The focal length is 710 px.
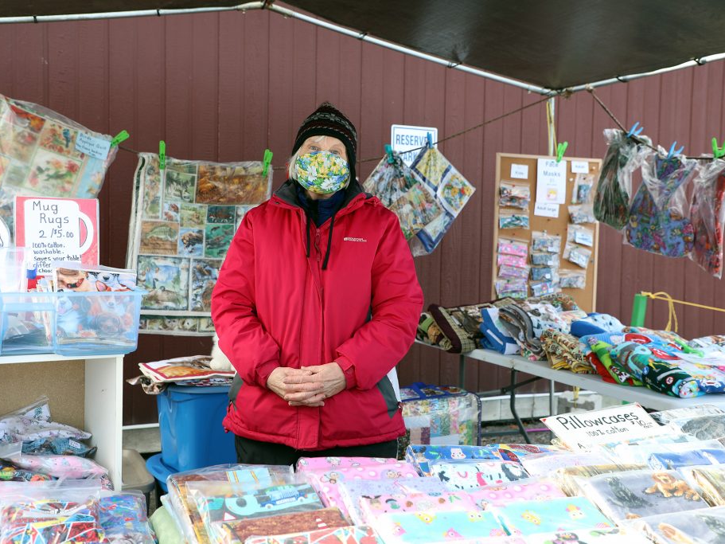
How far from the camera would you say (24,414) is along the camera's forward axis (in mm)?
2089

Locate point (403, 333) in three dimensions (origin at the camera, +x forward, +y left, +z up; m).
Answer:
(2.04, -0.12, -0.18)

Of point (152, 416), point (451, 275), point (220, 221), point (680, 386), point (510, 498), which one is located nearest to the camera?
point (510, 498)

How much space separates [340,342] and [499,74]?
7.41 feet

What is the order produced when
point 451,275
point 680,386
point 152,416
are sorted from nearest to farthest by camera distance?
point 680,386 < point 152,416 < point 451,275

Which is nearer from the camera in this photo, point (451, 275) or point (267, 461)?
point (267, 461)

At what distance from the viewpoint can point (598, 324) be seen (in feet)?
11.2

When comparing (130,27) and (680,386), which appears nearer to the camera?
(680,386)

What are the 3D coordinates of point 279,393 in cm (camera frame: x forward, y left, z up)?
(194, 23, -33)

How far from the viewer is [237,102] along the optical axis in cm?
436

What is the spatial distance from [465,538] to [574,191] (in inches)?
158

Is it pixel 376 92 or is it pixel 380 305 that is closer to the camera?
pixel 380 305

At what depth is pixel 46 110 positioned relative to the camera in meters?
3.02

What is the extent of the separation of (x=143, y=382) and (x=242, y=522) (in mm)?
1827

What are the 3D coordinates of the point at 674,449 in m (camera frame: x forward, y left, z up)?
(1.54, -0.68, -0.39)

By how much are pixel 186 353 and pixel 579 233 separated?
8.88ft

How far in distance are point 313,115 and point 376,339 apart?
72 centimetres

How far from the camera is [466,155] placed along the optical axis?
5082 millimetres

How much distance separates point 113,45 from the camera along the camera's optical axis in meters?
4.03

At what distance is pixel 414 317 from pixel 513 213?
2702 millimetres

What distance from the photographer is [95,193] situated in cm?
311

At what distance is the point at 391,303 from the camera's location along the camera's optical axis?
2.05m

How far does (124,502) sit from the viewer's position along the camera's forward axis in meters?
1.48
